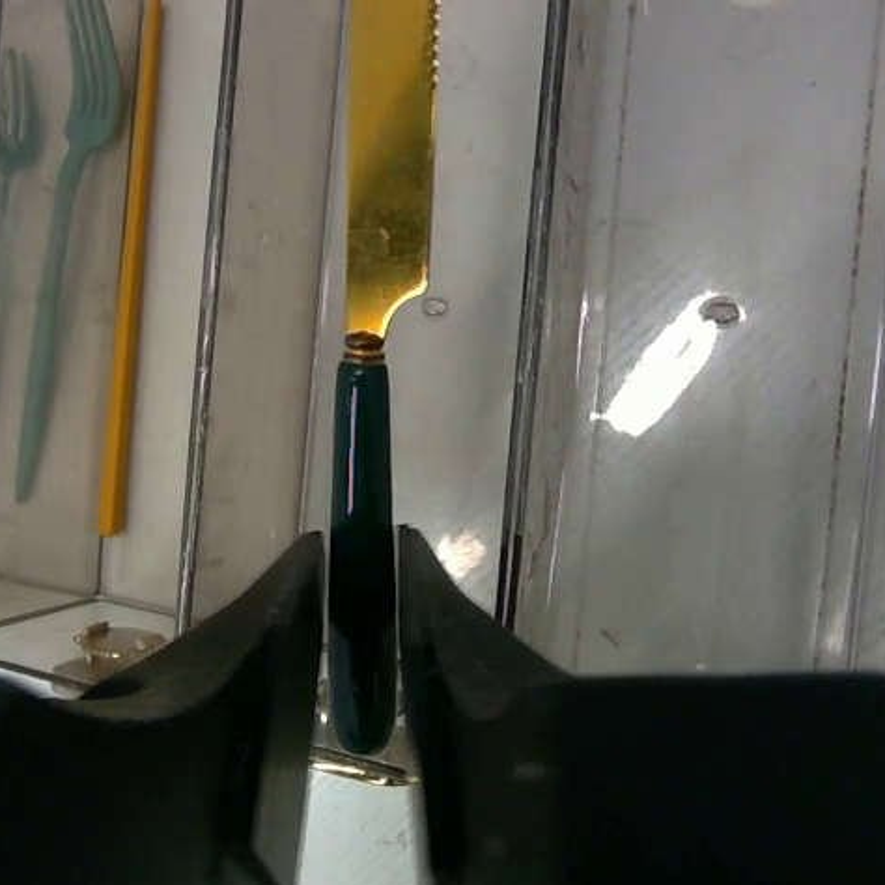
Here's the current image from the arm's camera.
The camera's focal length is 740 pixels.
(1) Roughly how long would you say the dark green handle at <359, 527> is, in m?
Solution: It comes to about 0.074 meters.
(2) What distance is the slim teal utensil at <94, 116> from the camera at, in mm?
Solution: Around 263 millimeters.
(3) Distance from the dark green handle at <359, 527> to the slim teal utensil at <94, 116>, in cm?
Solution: About 21.3 centimeters, straight-line.
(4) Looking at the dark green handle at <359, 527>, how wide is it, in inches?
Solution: 0.4 inches, roughly.
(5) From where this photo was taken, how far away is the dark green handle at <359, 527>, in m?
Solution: It's roughly 0.133 meters from the lens.
